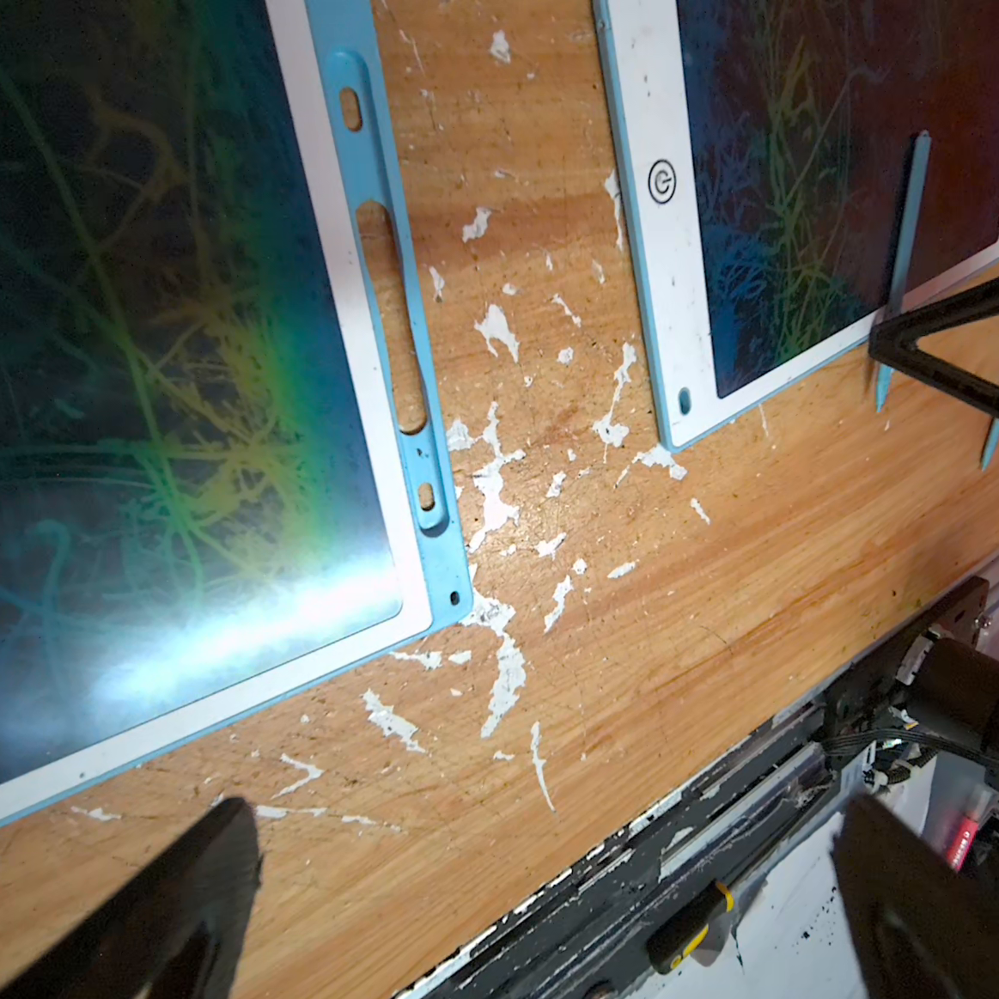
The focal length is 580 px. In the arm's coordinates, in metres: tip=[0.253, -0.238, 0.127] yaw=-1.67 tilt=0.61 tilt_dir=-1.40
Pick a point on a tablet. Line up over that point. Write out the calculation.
Tablet: pixel (775, 101)
Where the gripper would land: (353, 585)
Offset right in the image ≈ 0.172 m
Offset up in the image ≈ 0.145 m
Image right, in the arm's axes = (cos(yaw), sin(yaw)) = (cos(-1.67), sin(-1.67)) = (-0.099, -0.995)
Image up, in the arm's axes = (-sin(yaw), cos(yaw)) = (0.995, -0.099)
Move = offset right × image right + offset up × image up = 0.172 × (-0.099, -0.995) + 0.145 × (0.995, -0.099) = (0.127, -0.185) m
Goal = tip + move = (0.253, -0.238) + (0.127, -0.185) = (0.380, -0.423) m
Distance to move = √(0.127² + (-0.185)²) = 0.224 m
Already lined up (within 0.02 m)? 0.224 ≥ 0.02, so no
